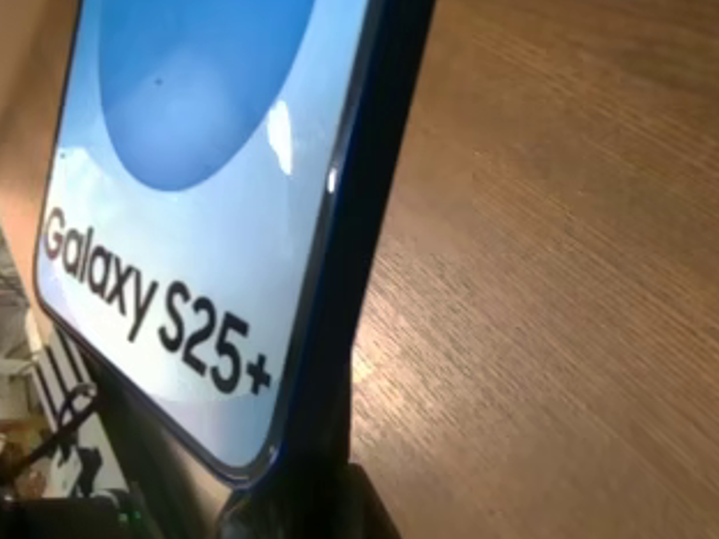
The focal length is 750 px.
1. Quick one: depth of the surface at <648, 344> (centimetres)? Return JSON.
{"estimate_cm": 25.8}
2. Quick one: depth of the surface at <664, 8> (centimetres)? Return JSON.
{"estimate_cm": 27.1}
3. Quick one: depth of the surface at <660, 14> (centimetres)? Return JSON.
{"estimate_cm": 27.2}
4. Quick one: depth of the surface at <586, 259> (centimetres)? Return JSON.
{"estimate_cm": 27.8}
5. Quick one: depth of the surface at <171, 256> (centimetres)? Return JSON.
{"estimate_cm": 9.5}
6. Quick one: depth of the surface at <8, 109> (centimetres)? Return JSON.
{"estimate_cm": 77.9}
